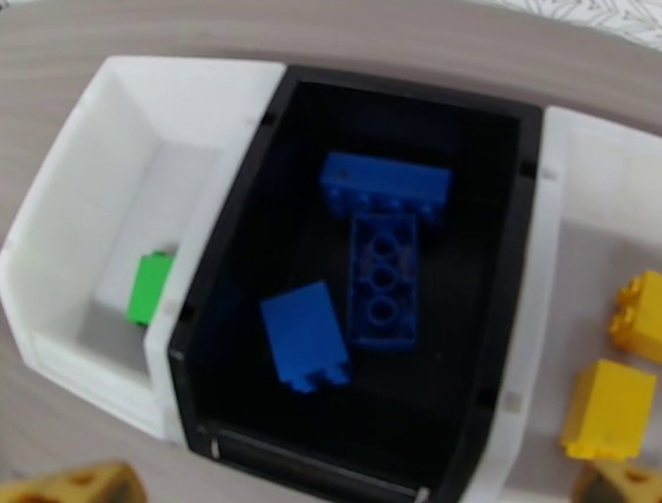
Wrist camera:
Tell me how far into the scene the black bin near <250, 247> sits, measured from the camera. Give it in inches. A rough figure will do.
Answer:
8
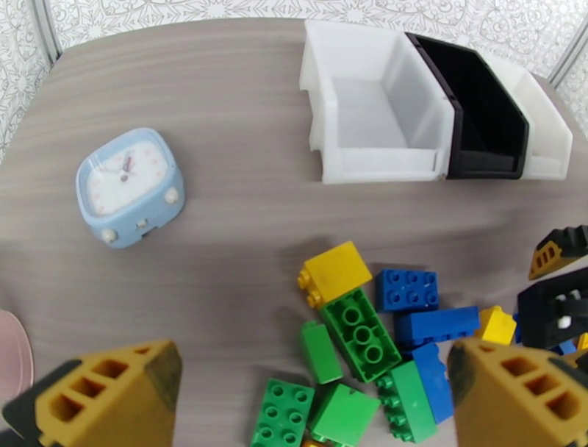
Tell me how far into the scene the surface at <392, 355> sits, measured from the camera. Give it in inches. A rough figure will do.
Answer:
8
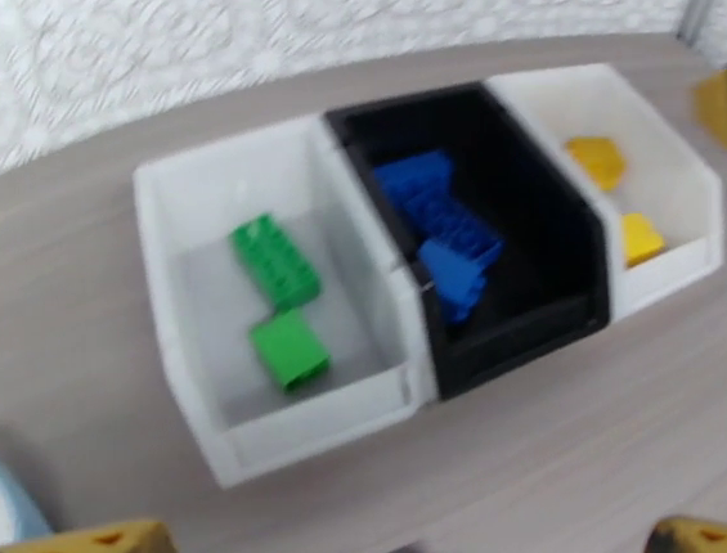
Tell me how far into the scene the surface at <348, 127> sits, measured from the camera. Give it in inches. A rough figure will do.
Answer:
13
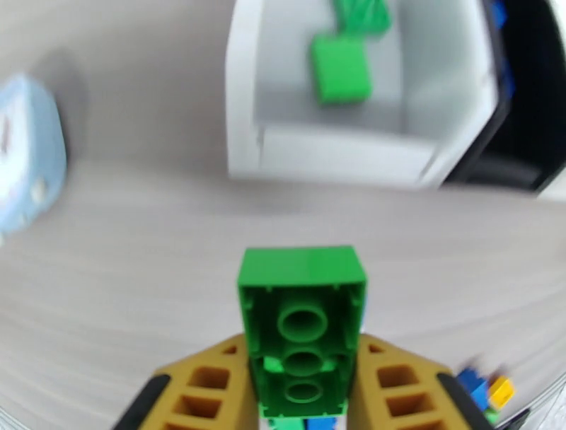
Tell me how far into the scene the green brick near <303, 332> sits, measured from the camera. Give it in inches. A rough figure will do.
Answer:
3
